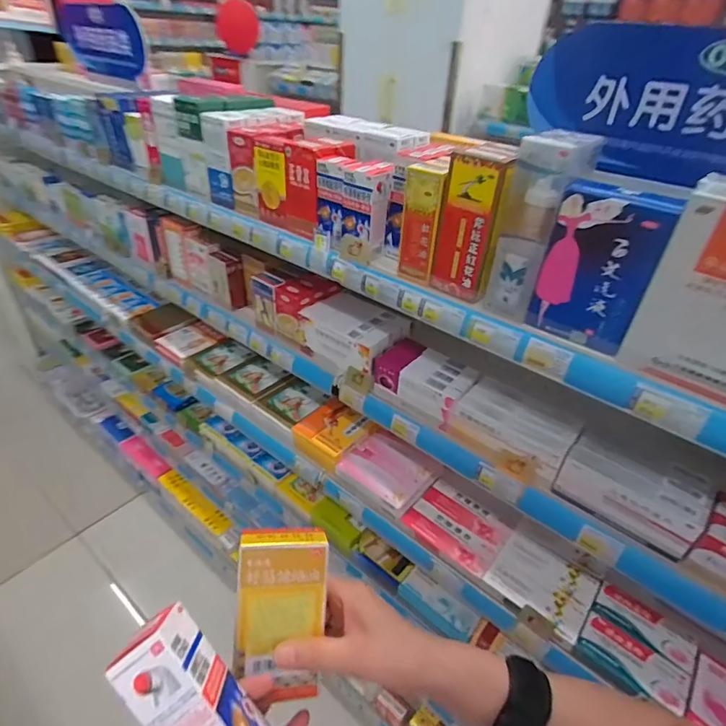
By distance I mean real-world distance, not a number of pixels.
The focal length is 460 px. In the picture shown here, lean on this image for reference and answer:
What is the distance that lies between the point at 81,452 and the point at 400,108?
6.207ft

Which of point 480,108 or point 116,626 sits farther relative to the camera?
point 480,108

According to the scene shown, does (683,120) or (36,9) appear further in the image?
(36,9)

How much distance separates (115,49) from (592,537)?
1.431 metres

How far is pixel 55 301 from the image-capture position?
1615mm

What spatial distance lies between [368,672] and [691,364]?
1.309ft

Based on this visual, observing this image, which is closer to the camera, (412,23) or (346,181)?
(346,181)

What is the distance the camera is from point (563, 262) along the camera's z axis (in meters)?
0.481

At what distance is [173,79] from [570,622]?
1.577 m

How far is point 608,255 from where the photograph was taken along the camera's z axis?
451mm

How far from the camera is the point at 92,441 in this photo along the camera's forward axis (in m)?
1.832

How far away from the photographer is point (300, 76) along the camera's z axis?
2207 millimetres

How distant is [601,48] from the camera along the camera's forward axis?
1.811 ft

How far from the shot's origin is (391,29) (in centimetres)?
169.8

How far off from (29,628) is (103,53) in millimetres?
1582

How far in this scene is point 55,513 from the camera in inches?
69.29

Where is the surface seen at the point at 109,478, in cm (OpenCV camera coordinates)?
(-103.0, 46.7, 187.4)

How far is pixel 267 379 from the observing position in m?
1.046

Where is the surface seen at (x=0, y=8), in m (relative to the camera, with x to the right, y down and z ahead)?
(-1.159, -1.134, 1.475)

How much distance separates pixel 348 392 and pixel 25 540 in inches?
63.30

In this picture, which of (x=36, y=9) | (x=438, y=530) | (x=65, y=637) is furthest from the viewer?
(x=36, y=9)

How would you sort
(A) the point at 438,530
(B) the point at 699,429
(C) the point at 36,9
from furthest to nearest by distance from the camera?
(C) the point at 36,9
(A) the point at 438,530
(B) the point at 699,429

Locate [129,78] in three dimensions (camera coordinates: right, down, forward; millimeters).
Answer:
(-588, -717, 1163)
